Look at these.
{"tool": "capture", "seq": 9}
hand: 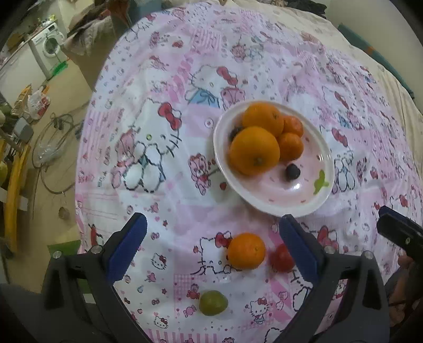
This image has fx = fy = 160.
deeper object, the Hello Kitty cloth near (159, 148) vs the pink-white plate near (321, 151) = the pink-white plate
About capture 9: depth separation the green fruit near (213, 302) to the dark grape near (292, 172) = 81 millimetres
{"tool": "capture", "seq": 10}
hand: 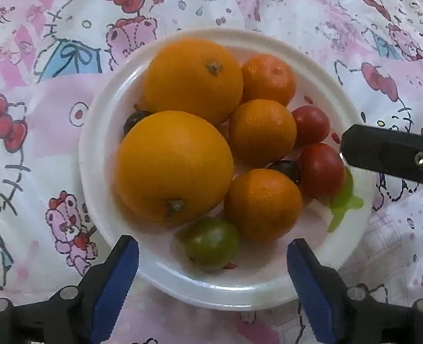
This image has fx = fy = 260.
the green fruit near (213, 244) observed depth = 133 millimetres
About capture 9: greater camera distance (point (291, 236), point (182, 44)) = point (182, 44)
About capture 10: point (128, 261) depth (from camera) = 99 millimetres
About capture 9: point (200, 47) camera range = 317 millimetres
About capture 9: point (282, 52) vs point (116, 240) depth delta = 289 millimetres
